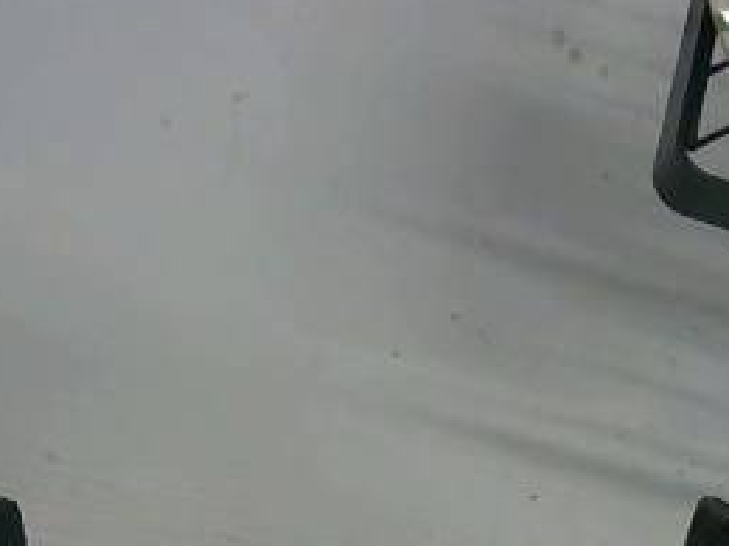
Prompt: How far does the camera sit from the spot at (206, 152)?
Response: Close to 43.4 cm.

Prompt: How far does the spot at (391, 306) lie from the point of view of this shot?
Response: 41.5 cm.

Prompt: If I'm looking through this camera, how far away is the spot at (536, 189)?
Response: I'd say 44.1 cm.

